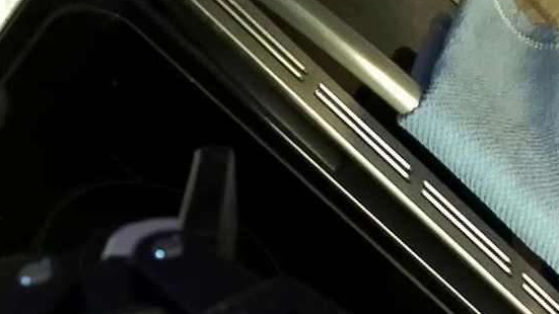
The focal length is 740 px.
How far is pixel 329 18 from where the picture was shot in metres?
0.581

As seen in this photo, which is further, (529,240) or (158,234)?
(529,240)

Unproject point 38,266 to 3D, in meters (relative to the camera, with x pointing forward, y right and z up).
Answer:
(0.109, -0.035, -0.016)

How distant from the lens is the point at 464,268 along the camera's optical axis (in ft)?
1.918

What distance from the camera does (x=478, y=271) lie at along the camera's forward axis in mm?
596

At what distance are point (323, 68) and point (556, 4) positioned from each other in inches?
35.47

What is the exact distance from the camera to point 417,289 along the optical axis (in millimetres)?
566

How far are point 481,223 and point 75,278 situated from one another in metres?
0.579

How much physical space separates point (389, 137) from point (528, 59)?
0.251 metres

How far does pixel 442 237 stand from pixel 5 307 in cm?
51.9

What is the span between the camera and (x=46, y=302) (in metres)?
0.104

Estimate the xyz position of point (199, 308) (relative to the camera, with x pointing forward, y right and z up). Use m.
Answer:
(0.102, -0.011, -0.020)

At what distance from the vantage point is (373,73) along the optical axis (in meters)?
0.579

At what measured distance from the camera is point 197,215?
0.130m

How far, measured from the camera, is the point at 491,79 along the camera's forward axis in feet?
2.203

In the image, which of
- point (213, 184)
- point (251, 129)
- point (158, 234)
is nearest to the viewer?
point (158, 234)

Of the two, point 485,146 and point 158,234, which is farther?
point 485,146

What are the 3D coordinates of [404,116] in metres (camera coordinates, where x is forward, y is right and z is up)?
(0.578, 0.098, 0.032)

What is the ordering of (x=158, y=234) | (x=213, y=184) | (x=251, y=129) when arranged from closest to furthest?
(x=158, y=234) < (x=213, y=184) < (x=251, y=129)

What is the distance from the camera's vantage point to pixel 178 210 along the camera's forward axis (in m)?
0.593

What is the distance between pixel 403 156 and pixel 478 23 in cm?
19.7
